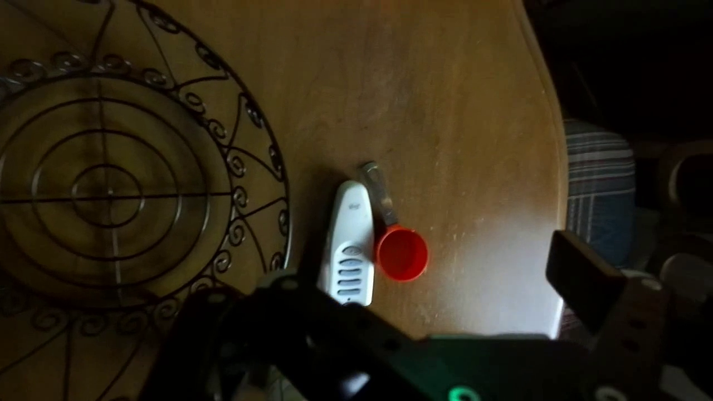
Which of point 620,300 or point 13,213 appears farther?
point 13,213

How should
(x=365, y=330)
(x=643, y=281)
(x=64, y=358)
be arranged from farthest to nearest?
(x=64, y=358), (x=643, y=281), (x=365, y=330)

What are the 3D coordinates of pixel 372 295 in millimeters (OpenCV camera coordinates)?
(15, 102, 447)

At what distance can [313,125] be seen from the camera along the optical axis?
397 millimetres

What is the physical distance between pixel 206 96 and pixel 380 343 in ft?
1.11

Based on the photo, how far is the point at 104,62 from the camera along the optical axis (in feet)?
1.10

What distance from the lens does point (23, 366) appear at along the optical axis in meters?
0.34

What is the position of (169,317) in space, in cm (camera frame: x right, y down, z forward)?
(-17.6, 10.7, 37.9)

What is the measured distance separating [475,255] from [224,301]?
1.315ft

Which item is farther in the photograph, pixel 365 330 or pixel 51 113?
pixel 51 113

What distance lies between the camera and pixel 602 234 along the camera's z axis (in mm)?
893

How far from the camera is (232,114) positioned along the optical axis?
1.233 ft

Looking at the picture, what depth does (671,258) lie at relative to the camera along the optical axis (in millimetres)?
875

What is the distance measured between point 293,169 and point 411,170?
12.3cm

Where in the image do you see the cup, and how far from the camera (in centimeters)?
(403, 254), 40.6 centimeters

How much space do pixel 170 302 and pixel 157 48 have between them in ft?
0.75

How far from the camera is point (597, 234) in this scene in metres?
0.89

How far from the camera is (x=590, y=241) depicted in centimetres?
88.8
